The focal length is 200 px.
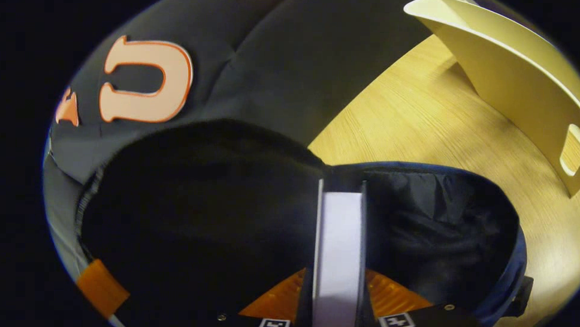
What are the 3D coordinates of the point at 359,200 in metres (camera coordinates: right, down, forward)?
(0.049, 0.030, 0.128)

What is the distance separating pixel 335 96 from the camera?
17.71 inches

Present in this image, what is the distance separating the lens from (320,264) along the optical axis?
0.356ft

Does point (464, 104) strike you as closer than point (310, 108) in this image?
Yes

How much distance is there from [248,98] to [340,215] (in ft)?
1.28

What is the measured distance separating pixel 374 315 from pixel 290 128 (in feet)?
1.65

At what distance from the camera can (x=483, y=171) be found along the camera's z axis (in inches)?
5.80

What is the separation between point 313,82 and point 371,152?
0.23m

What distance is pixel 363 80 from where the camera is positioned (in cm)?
41.0

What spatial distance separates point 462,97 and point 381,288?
0.32m

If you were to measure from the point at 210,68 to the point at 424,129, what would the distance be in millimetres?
429

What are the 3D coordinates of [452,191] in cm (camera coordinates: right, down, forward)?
(16.8, 2.8, 14.6)

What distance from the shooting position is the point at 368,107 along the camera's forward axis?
1.330ft

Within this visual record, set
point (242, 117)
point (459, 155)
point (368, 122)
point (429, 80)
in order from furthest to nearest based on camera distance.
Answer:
point (242, 117) → point (368, 122) → point (429, 80) → point (459, 155)

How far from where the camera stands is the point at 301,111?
1.570ft

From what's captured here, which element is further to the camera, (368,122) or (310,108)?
(310,108)

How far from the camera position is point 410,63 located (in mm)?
324

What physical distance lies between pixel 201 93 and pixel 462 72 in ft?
1.73

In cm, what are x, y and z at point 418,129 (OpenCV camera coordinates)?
(20.9, -7.1, 26.6)

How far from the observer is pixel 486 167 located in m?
0.15

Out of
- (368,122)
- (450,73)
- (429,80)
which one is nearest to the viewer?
(450,73)

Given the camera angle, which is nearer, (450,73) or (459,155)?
(459,155)

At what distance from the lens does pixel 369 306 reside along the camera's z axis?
0.07 m
